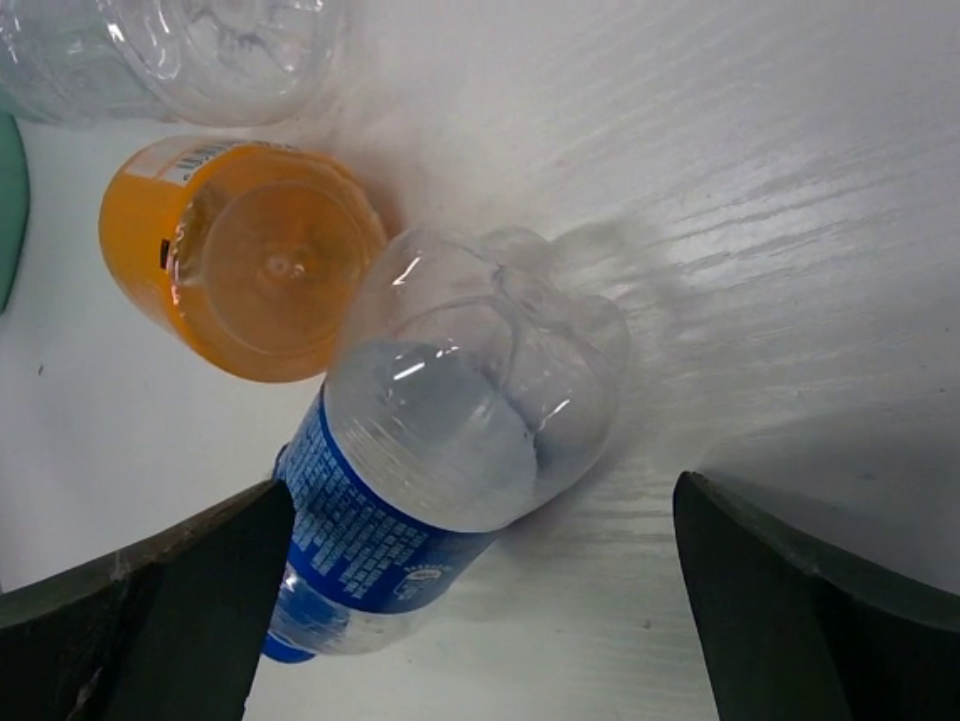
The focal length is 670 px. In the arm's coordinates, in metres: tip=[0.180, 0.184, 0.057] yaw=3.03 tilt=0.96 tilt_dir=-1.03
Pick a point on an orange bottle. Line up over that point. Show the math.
Orange bottle: pixel (240, 251)
Going straight down, the gripper lands at: (481, 495)
Gap right in the picture ≈ -0.061 m
Gap up in the picture ≈ 0.056 m
Picture right, in the arm's axes = (cos(yaw), sin(yaw)) = (cos(3.03), sin(3.03)) = (-0.994, 0.111)
Picture up, in the arm's axes = (-sin(yaw), cos(yaw)) = (-0.111, -0.994)
Move = gap right * picture right + gap up * picture up = -0.061 * (-0.994, 0.111) + 0.056 * (-0.111, -0.994) = (0.054, -0.062) m
Target = tip + move = (0.180, 0.184) + (0.054, -0.062) = (0.234, 0.122) m
Length of the move = sqrt(0.054^2 + (-0.062)^2) = 0.082 m
Already lined up (within 0.02 m)? 0.082 >= 0.02, so no
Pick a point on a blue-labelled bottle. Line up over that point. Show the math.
Blue-labelled bottle: pixel (435, 457)
Going straight down, the gripper lands at: (481, 495)
Gap right in the picture ≈ 0.001 m
Gap up in the picture ≈ 0.012 m
Picture right, in the arm's axes = (cos(yaw), sin(yaw)) = (cos(3.03), sin(3.03)) = (-0.994, 0.111)
Picture up, in the arm's axes = (-sin(yaw), cos(yaw)) = (-0.111, -0.994)
Move = gap right * picture right + gap up * picture up = 0.001 * (-0.994, 0.111) + 0.012 * (-0.111, -0.994) = (-0.002, -0.012) m
Target = tip + move = (0.180, 0.184) + (-0.002, -0.012) = (0.178, 0.172) m
Length of the move = sqrt((-0.002)^2 + (-0.012)^2) = 0.012 m
Already lined up (within 0.02 m)? 0.012 < 0.02, so yes
